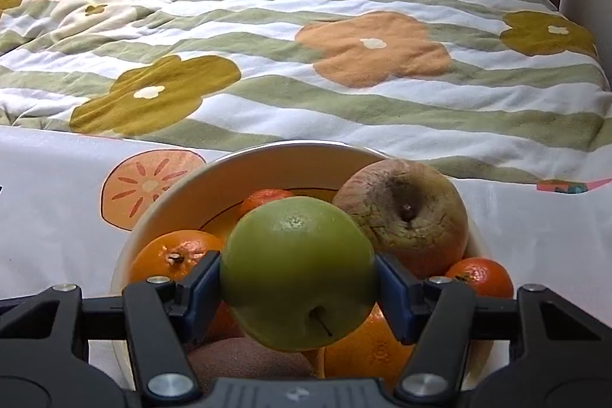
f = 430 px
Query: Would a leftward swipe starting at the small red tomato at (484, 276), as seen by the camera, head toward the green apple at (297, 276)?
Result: yes
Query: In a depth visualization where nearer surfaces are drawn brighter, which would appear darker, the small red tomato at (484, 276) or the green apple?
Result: the small red tomato
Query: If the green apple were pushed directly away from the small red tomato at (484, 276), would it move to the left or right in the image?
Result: left
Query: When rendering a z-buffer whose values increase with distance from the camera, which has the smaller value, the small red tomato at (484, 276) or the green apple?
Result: the green apple
